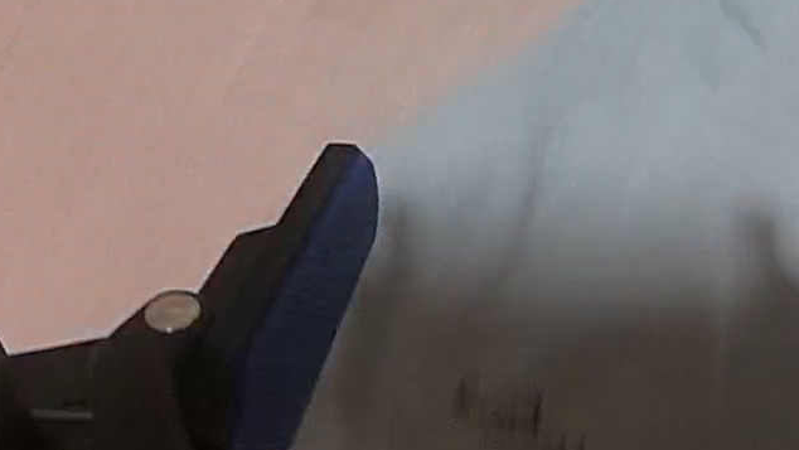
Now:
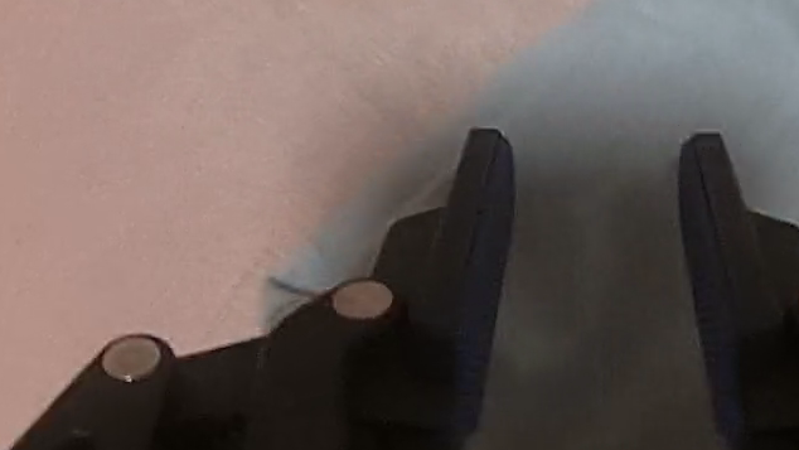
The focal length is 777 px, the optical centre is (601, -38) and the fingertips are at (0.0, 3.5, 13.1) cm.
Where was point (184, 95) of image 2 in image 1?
[211, 95]
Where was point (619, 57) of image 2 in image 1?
[548, 88]
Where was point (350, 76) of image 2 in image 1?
[347, 89]
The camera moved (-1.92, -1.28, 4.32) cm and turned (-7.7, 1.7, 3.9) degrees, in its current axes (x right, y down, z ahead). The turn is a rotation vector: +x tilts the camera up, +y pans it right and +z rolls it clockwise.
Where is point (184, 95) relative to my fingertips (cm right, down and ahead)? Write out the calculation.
Same point in image 1: (211, 95)
Lens distortion: large, but it has little effect on this depth
With the camera's turn undone = (211, 95) rotated by (7.7, -1.7, -3.9) degrees = (195, 17)
Parallax in y = 17 − 95 = -78 px
Pixels from centre = 17 − (-38) = 55 px
Depth = (focal length × move down − pixels from centre × move ahead) / parallax = (777 × (-1.28) − 55 × 4.32) / (-78) = (-994.56 − 237.6) / (-78) = -1232.16 / (-78) = 15.8 cm
Right of the camera ≈ -9.6 cm
Down from the camera ≈ 3.0 cm
From the fingertips = (right, down, depth) − fingertips = (-9.6, 3.0, 15.8) − (0.0, 3.5, 13.1) = (-9.6, -0.5, 2.7) cm
Between the fingers? no
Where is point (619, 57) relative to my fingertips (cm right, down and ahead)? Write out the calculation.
Same point in image 1: (548, 88)
Lens distortion: small
With the camera's turn undone = (548, 88) rotated by (7.7, -1.7, -3.9) degrees = (531, -13)
Parallax in x = 531 − 619 = -88 px
Pixels from centre = 531 − 601 = -70 px
Depth = (focal length × move right − pixels from centre × move ahead) / parallax = (777 × (-1.92) − (-70) × 4.32) / (-88) = (-1491.84 − (-302.4)) / (-88) = -1189.44 / (-88) = 13.5 cm
Right of the camera = (x − centre x) × depth / focal length = (619 − 601) × 13.5 / 777 = 0.3 cm
Down from the camera = (y − centre y) × depth / focal length = (57 − (-38)) × 13.5 / 777 = 1.7 cm
From the fingertips = (right, down, depth) − fingertips = (0.3, 1.7, 13.5) − (0.0, 3.5, 13.1) = (0.3, -1.8, 0.4) cm
Between the fingers? maybe
